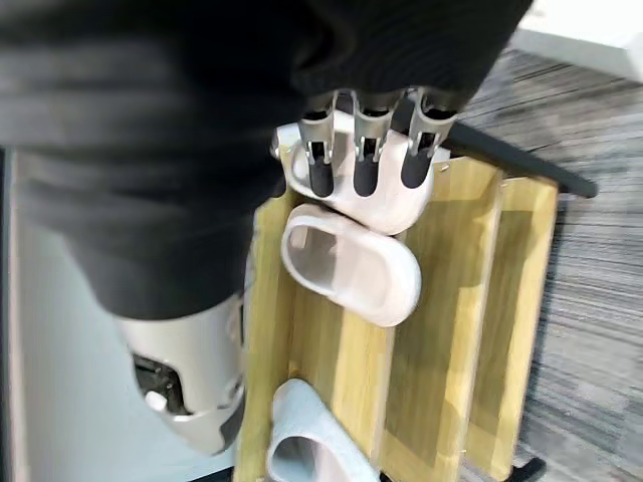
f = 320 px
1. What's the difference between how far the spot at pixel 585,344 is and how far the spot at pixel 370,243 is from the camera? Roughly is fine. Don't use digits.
Twenty-two centimetres.
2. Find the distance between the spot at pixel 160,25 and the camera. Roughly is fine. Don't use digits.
Four centimetres.
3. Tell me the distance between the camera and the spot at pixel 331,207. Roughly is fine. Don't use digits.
Thirty-eight centimetres.
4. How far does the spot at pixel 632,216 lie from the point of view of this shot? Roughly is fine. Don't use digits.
Forty-nine centimetres.
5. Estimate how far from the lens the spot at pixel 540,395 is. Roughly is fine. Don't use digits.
Fifty-nine centimetres.
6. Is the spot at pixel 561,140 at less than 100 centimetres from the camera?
Yes.
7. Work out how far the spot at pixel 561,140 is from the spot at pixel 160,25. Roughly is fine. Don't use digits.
Seventy-four centimetres.
